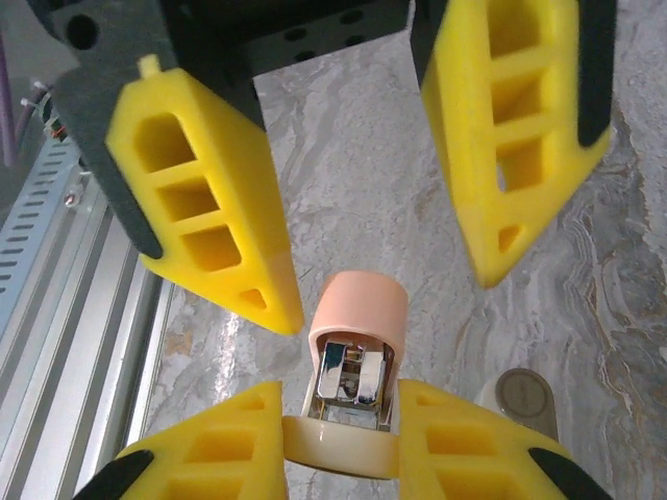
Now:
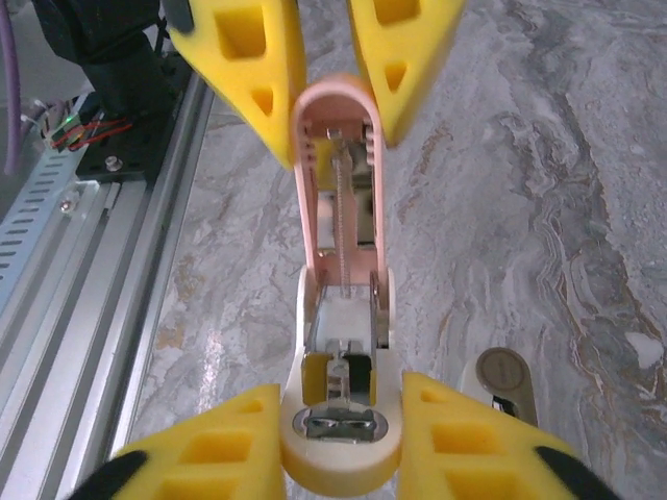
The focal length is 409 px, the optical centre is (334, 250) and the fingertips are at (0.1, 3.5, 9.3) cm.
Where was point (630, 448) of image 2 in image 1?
[658, 476]
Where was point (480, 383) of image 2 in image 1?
[499, 406]
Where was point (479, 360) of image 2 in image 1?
[499, 382]
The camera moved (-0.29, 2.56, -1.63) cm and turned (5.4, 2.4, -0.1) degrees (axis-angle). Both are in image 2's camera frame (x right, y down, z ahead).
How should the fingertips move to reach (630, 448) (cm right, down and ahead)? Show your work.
Match in image 1: (658, 476)
Lens distortion: small
Without the rotation = (658, 476) rotated by (-5.4, -2.4, 0.1) degrees = (648, 521)
Parallax in y = 521 - 448 = 73 px
Pixels from centre = 521 - 250 = 271 px
Depth = (focal length × move down - pixels from centre × move ahead) / parallax = (409 × 2.56 - 271 × (-1.63)) / 73 = (1047.04 - (-441.73)) / 73 = 1488.77 / 73 = 20.4 cm
Right of the camera ≈ 14.9 cm
Down from the camera ≈ 10.0 cm
From the fingertips = (right, down, depth) - fingertips = (14.9, 10.0, 20.4) - (0.1, 3.5, 9.3) = (14.8, 6.5, 11.1) cm
If I closed now, would that point be between the fingertips? no
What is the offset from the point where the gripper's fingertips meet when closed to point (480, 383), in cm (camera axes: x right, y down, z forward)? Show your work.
Match in image 1: (499, 406)
Lens distortion: small
Without the rotation = (499, 406) rotated by (-5.4, -2.4, 0.1) degrees = (485, 449)
Parallax in y = 449 - 383 = 66 px
Pixels from centre = 449 - 250 = 199 px
Depth = (focal length × move down - pixels from centre × move ahead) / parallax = (409 × 2.56 - 199 × (-1.63)) / 66 = (1047.04 - (-324.37)) / 66 = 1371.41 / 66 = 20.8 cm
Right of the camera ≈ 7.5 cm
Down from the camera ≈ 6.9 cm
From the fingertips = (right, down, depth) - fingertips = (7.5, 6.9, 20.8) - (0.1, 3.5, 9.3) = (7.4, 3.4, 11.5) cm
If I closed now, would that point be between the fingertips? no
